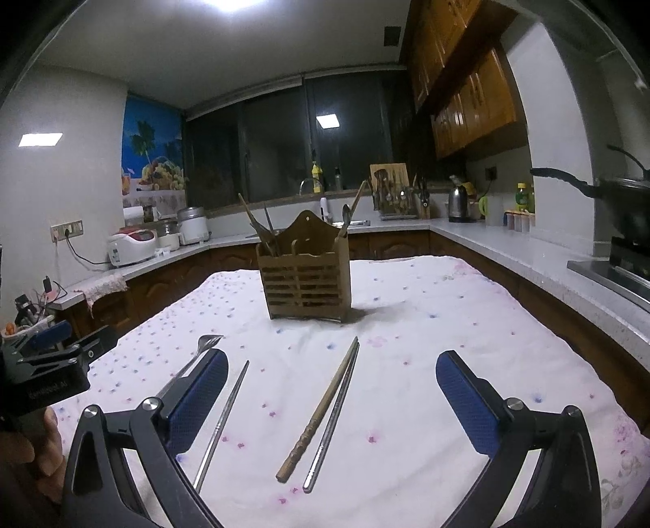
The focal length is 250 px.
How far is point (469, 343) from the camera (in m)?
0.283
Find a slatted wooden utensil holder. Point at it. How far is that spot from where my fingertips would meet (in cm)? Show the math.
Where the fingertips would meet: pixel (331, 346), depth ≈ 12.9 cm
Slatted wooden utensil holder: pixel (305, 281), depth ≈ 40.2 cm
Forward = object depth - fingertip depth = 40.2 - 12.9 = 27.3 cm
Right of the fingertips ≈ -3.9 cm
Down from the fingertips ≈ -3.1 cm
Straight-line distance = sqrt(forward^2 + right^2 + down^2) = sqrt(27.3^2 + (-3.9)^2 + (-3.1)^2) = 27.8 cm
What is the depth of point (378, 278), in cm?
57.5
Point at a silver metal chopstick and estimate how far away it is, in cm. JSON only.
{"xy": [208, 455], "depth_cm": 15.9}
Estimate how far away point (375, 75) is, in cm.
161.3
